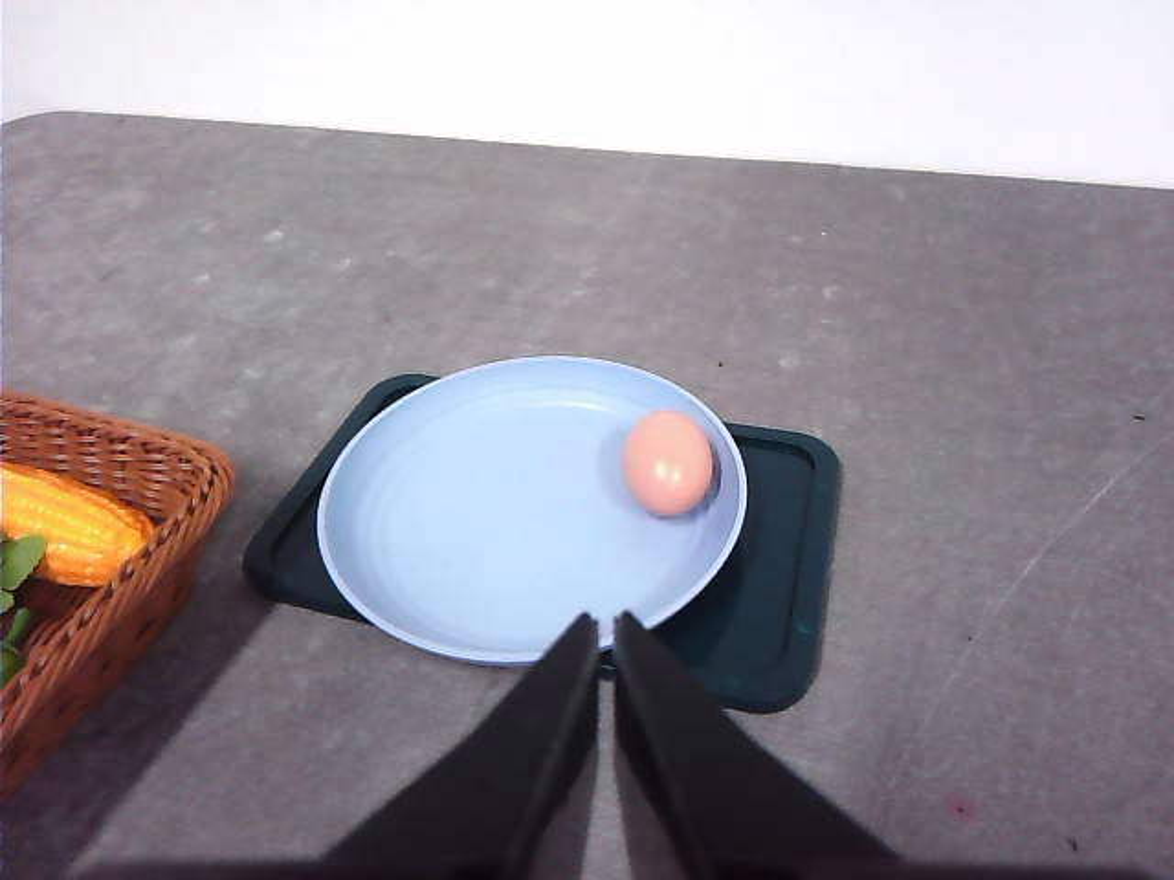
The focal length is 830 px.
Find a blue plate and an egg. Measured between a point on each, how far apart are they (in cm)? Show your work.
Blue plate: pixel (479, 552), depth ≈ 39.2 cm
Egg: pixel (670, 464), depth ≈ 37.9 cm
Offset in the image plane ≈ 9.9 cm
Depth offset = 39.2 - 37.9 = 1.3 cm
Straight-line distance = √(offset in the image plane² + depth offset²) = √(9.9² + 1.3²) = 10.0 cm
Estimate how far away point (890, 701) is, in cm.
33.5
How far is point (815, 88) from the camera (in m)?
0.660
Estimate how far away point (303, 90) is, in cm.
77.8
